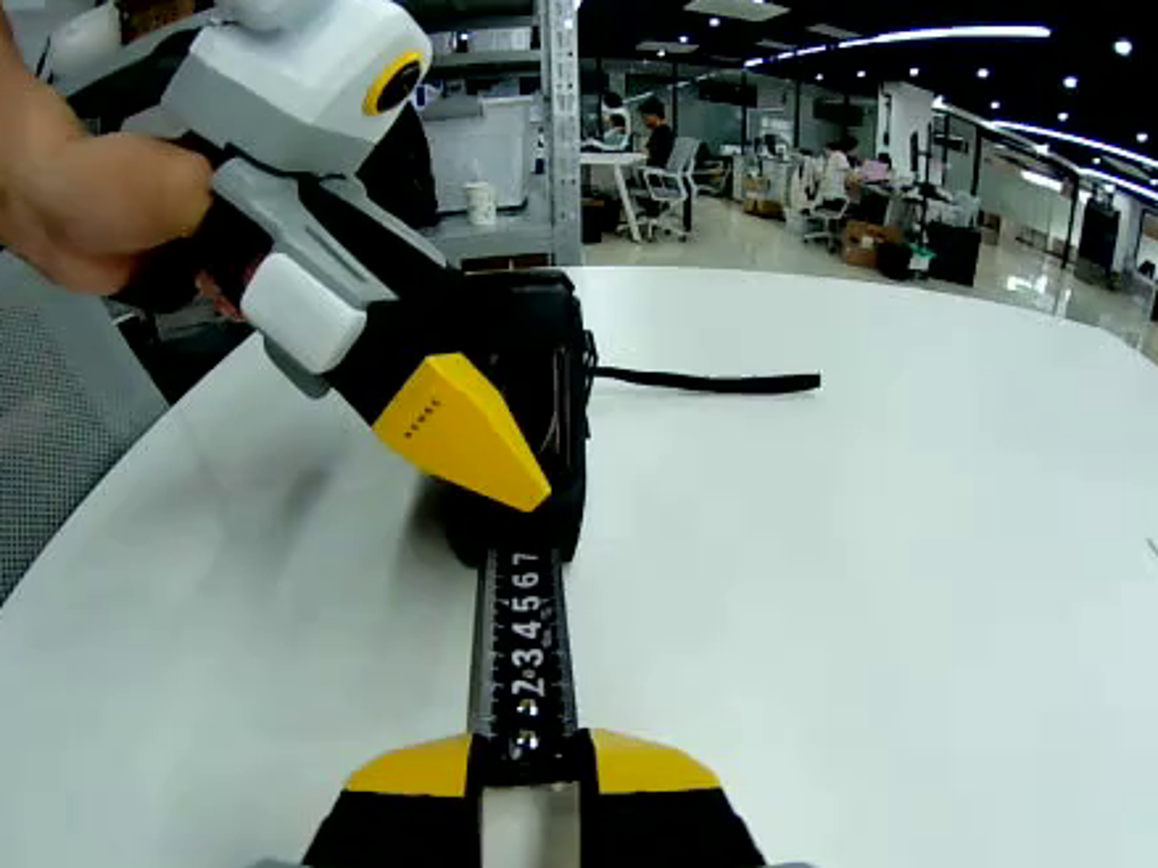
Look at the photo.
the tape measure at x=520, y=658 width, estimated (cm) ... 2.5
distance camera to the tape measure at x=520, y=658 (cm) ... 14.0
